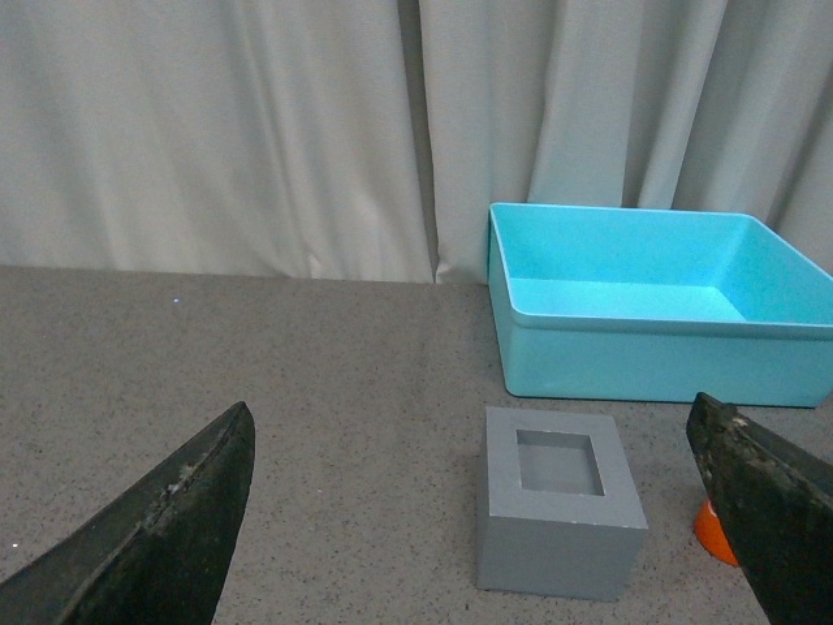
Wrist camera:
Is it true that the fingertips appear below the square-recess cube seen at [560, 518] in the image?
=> no
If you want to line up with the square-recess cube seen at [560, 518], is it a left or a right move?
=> right
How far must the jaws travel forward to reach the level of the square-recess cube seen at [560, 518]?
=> 4.7 inches
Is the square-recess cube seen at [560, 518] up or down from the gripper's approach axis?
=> down
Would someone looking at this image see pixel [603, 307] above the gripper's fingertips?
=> yes
